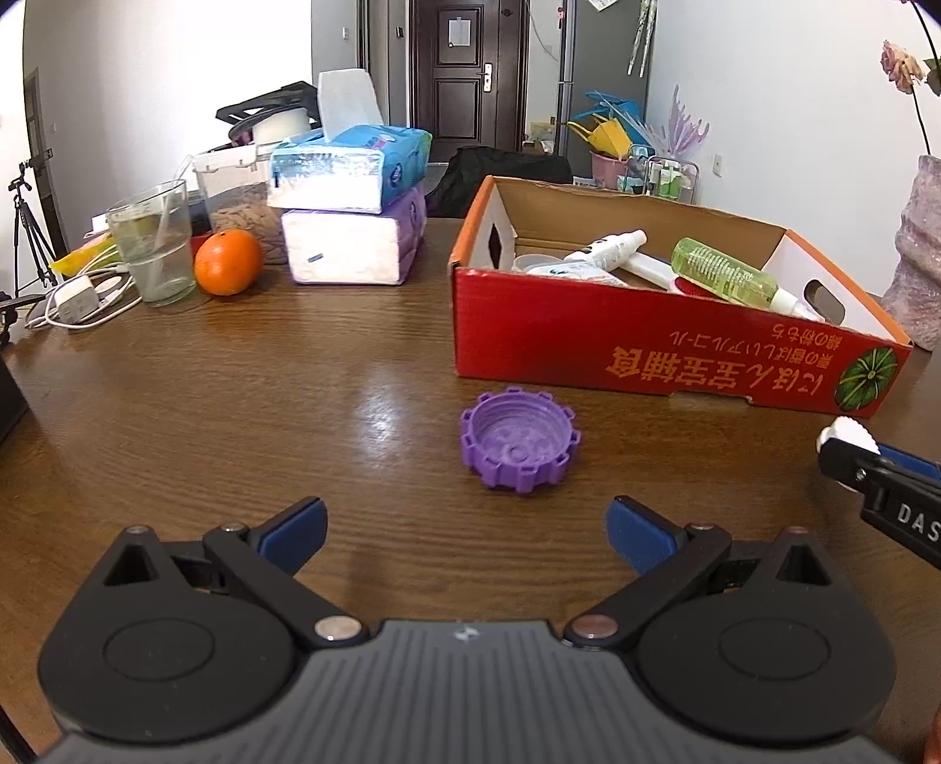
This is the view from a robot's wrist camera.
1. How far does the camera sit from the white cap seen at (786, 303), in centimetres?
Around 23.3 centimetres.
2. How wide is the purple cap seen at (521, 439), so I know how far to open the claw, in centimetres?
Around 5.1 centimetres.
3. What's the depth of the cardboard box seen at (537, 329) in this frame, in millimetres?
Around 222 millimetres.
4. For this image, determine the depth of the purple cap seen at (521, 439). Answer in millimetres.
Around 195 millimetres.
